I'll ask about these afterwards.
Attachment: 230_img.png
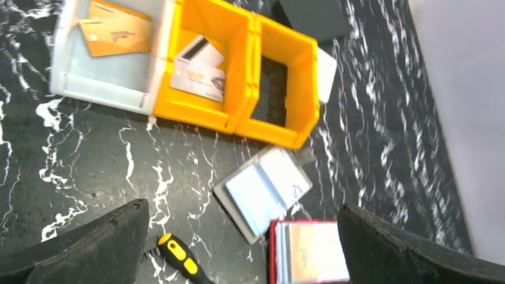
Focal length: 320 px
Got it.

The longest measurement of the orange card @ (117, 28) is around 3.5 inches.
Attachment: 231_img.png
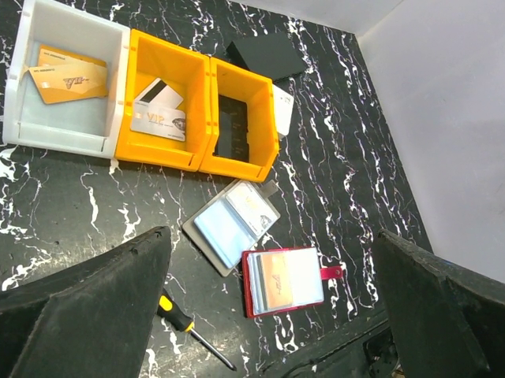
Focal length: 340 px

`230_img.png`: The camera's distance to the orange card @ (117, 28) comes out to 17.7 inches.
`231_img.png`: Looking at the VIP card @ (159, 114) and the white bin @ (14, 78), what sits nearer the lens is the white bin.
